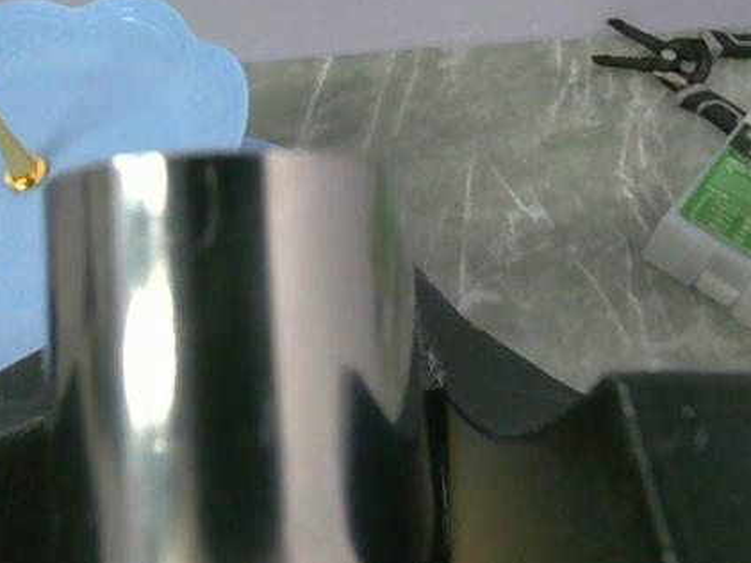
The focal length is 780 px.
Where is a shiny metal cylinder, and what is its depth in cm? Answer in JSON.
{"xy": [241, 489], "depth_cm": 7.7}
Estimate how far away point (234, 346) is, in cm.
8.0
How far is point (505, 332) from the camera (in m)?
0.428
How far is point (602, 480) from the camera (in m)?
0.039
